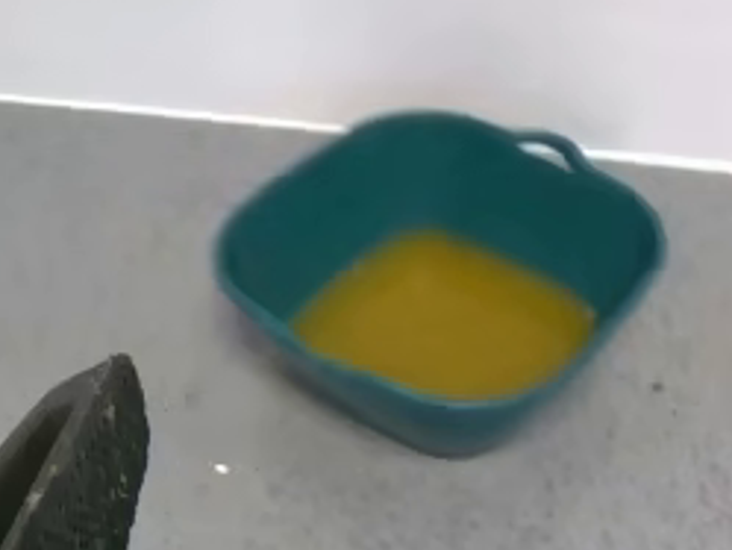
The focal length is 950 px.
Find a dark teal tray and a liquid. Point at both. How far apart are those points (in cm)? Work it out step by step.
Dark teal tray: at (424, 172), depth ≈ 60.3 cm
Liquid: at (436, 316), depth ≈ 58.6 cm
Difference in the image plane ≈ 9.4 cm
Depth difference = 60.3 − 58.6 = 1.7 cm
Distance = √(difference in the image plane² + depth difference²) = √(9.4² + 1.7²) = 9.6 cm
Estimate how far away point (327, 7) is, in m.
0.653
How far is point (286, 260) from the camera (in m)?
0.558
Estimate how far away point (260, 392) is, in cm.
54.8
